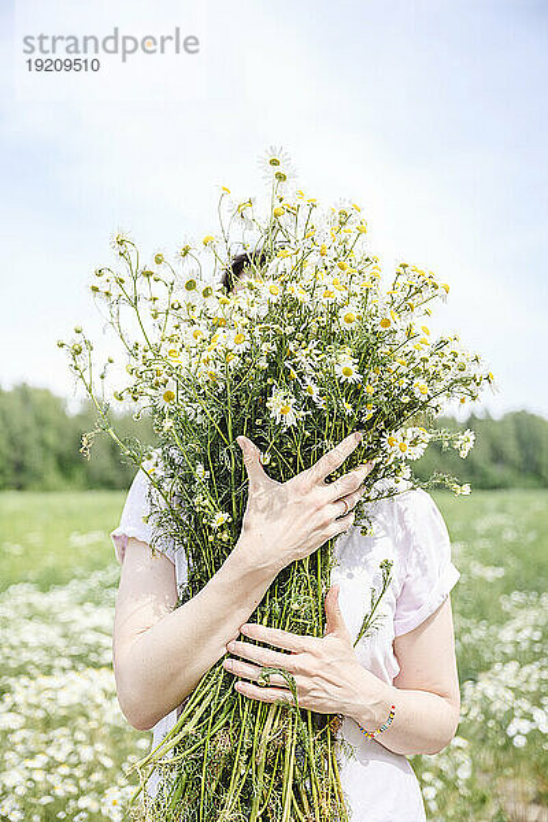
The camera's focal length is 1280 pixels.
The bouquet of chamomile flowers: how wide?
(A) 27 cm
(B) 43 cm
(B)

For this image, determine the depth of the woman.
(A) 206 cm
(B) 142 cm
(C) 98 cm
(B)

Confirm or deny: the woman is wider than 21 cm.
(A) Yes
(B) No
(A)

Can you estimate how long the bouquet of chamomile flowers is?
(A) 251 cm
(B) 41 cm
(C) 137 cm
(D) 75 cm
(D)

